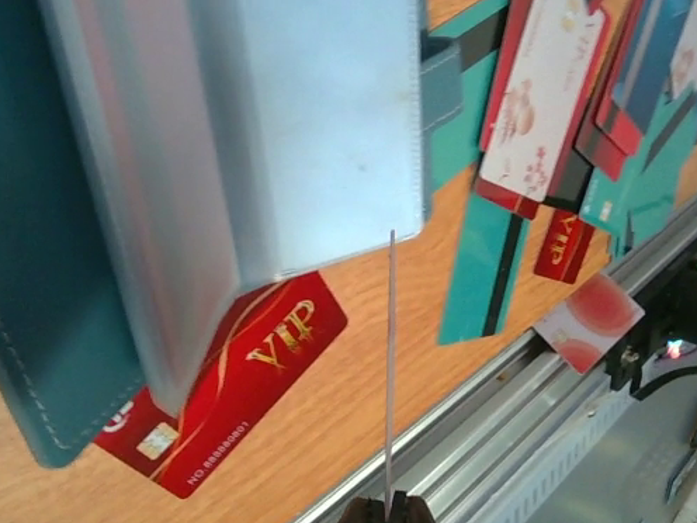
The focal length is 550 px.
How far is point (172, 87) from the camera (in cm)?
10.9
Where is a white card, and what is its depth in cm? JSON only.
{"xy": [562, 34], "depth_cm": 22.9}
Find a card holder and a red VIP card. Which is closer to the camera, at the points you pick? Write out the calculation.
Card holder: at (23, 255), depth: about 9.2 cm
Red VIP card: at (281, 325), depth: about 18.6 cm
Comparison: 9.2 < 18.6
Answer: card holder
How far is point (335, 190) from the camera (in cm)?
16.3
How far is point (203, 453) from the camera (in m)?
0.182
